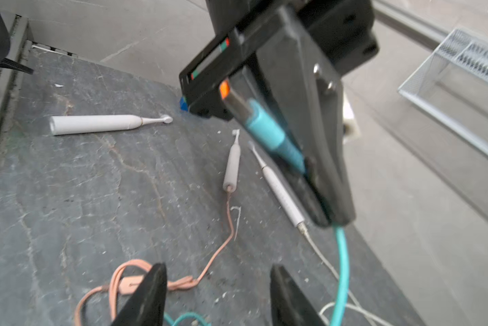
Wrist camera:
Query: From the camera's view, to catch the large white toothbrush at (98, 124) before it topples sideways into the pink-cabled toothbrush at (232, 165), put the support on its left or right side?
Result: right
Query: If something is placed just left of the large white toothbrush at (98, 124) in the picture, is it on the side of the large white toothbrush at (98, 124) that faces the pink-cabled toothbrush at (232, 165)?
Result: no
